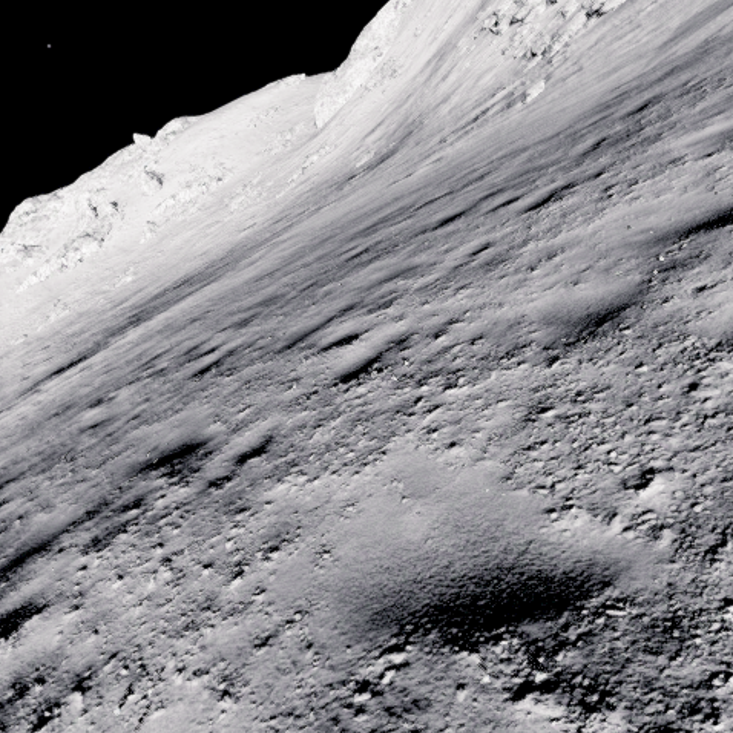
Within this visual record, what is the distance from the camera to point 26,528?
18.1 feet

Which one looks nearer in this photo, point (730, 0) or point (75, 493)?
point (75, 493)

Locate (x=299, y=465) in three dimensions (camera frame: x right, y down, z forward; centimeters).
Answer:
(-55, 80, 394)

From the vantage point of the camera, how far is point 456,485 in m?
2.94

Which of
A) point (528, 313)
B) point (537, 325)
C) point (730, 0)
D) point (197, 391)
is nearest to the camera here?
point (537, 325)

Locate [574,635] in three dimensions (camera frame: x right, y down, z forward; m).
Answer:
(0.79, 1.03, 1.93)

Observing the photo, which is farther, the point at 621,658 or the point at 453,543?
the point at 453,543

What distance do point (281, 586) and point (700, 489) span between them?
2175 millimetres

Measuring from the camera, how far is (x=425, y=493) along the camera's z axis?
300cm

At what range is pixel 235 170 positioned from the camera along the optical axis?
173 feet

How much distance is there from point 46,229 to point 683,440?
78.5m

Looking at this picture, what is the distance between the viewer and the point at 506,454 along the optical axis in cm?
299

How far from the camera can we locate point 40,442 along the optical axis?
953 centimetres

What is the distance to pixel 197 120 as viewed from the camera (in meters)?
67.9

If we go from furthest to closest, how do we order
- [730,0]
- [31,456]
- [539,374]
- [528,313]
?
[730,0]
[31,456]
[528,313]
[539,374]

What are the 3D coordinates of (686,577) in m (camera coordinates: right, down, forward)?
(1.21, 0.80, 1.95)

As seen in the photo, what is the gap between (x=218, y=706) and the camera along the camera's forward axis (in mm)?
2320

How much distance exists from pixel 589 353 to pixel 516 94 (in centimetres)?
2054

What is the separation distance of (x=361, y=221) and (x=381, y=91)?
33.7 metres

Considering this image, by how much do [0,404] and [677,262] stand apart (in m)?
30.4

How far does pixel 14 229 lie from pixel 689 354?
83290 mm

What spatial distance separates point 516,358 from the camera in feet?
12.8

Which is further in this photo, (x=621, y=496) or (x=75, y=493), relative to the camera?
(x=75, y=493)
